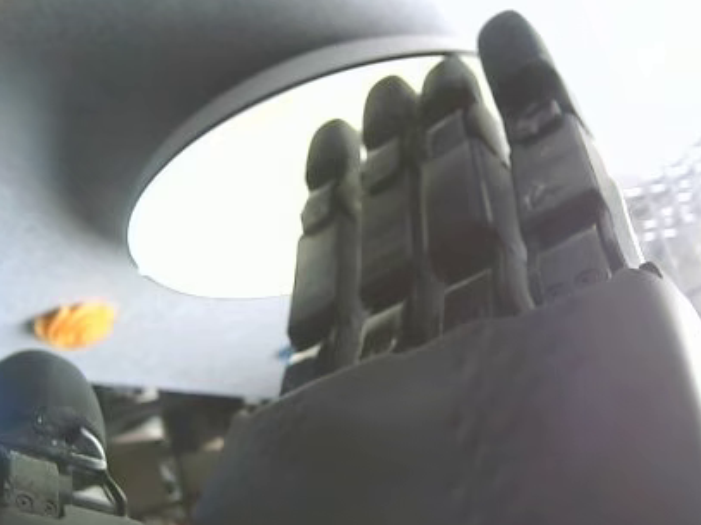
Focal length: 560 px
In this picture, how far from the camera is pixel (174, 333), in centimetres?
Answer: 42.6 centimetres
Let me know the depth of pixel (576, 42). Give it in centimetres.
Answer: 25.9 centimetres
Does pixel (200, 343) or pixel (71, 336) sit farther from the camera?
Answer: pixel (200, 343)
Work out which of pixel (629, 119) and pixel (267, 33) is closer to the camera.
Answer: pixel (267, 33)
how far apart pixel (71, 336) and pixel (200, 343)
Give it in centimetres.
Answer: 14.4 centimetres
Would pixel (59, 172) be more than 17 centimetres from the camera in this shot? Yes or no?
Answer: yes
